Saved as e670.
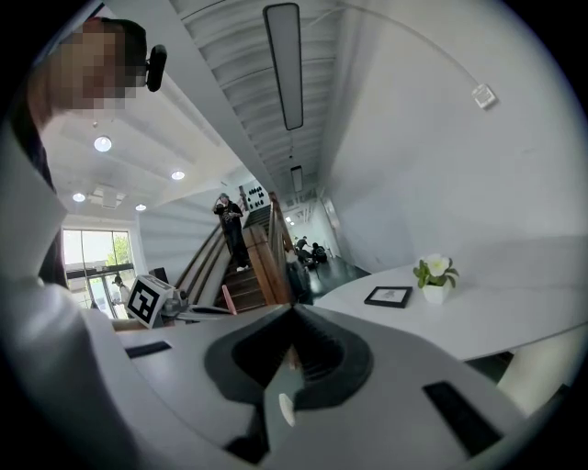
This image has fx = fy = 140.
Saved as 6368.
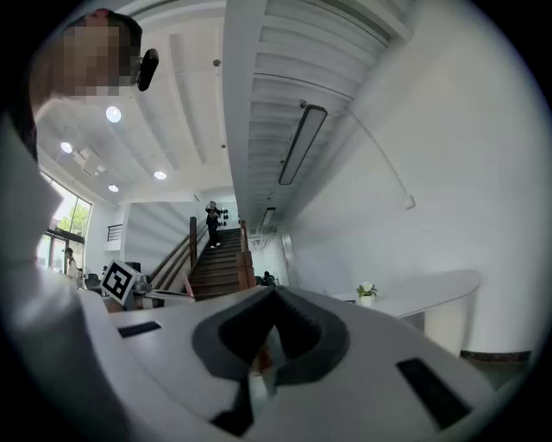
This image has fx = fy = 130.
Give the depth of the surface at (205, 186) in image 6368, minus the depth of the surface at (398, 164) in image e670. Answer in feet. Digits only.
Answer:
14
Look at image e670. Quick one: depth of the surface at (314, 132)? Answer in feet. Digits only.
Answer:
6
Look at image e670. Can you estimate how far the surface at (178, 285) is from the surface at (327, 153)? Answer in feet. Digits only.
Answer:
10
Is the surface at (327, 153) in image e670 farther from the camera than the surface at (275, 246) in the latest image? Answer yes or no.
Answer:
no
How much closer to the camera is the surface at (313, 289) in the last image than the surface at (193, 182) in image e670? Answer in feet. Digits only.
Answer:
6
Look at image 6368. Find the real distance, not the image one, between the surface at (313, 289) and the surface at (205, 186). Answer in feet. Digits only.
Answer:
19
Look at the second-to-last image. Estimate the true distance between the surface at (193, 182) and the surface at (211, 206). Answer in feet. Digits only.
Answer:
9
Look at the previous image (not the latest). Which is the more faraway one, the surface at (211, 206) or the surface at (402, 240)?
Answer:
surface at (211, 206)
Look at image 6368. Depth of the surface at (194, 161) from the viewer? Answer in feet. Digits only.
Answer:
13
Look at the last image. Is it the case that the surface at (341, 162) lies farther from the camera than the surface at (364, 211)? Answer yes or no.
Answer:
yes
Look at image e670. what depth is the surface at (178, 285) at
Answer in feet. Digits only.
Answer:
5
